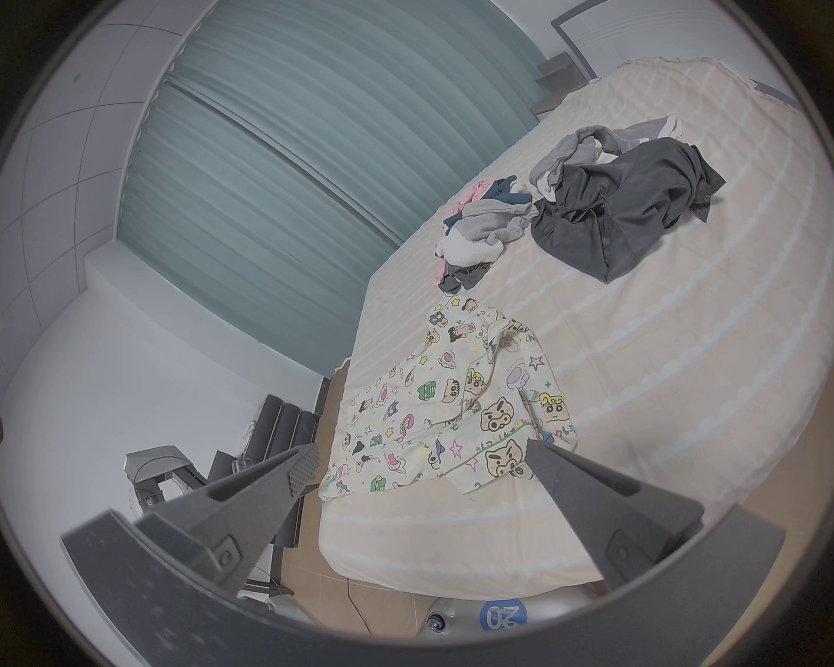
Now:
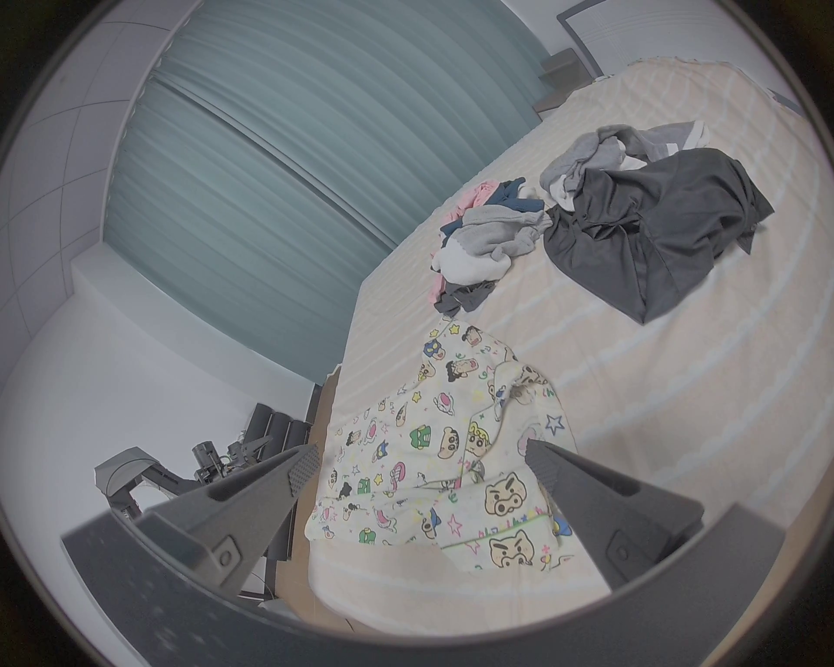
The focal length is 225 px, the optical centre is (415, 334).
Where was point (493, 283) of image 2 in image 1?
[488, 264]
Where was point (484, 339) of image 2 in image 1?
[480, 306]
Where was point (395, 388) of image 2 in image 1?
[404, 356]
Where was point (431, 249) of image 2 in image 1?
[435, 241]
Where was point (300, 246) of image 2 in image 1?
[312, 243]
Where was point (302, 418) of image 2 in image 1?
[311, 410]
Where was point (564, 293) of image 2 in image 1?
[545, 267]
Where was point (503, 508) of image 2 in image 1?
[495, 425]
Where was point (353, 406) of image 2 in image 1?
[365, 379]
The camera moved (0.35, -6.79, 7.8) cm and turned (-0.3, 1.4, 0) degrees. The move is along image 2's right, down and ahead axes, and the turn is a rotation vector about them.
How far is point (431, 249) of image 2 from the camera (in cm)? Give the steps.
Same point in image 1: (435, 241)
Lens distortion: small
Corrected for the turn = (435, 241) rotated by (0.3, -1.4, 0) degrees = (430, 240)
Shift in y = 240 - 249 = -9 px, too small to triangulate
Estimated depth: about 85.1 cm
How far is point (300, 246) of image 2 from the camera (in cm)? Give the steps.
Same point in image 1: (312, 243)
Lens distortion: too large to triangulate
Estimated depth: about 141.7 cm
